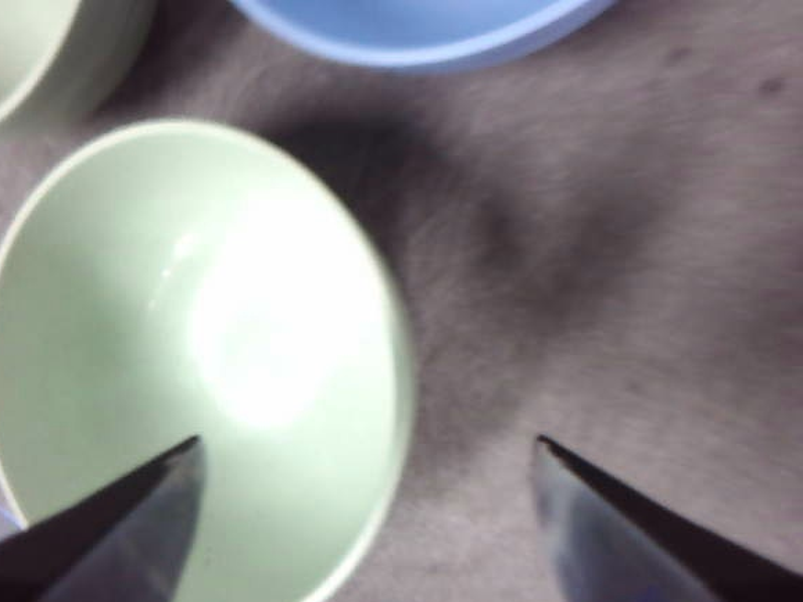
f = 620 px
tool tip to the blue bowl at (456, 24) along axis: 9cm
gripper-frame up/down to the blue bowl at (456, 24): 9cm up
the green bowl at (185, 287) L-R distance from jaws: 7cm left
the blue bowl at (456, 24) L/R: right
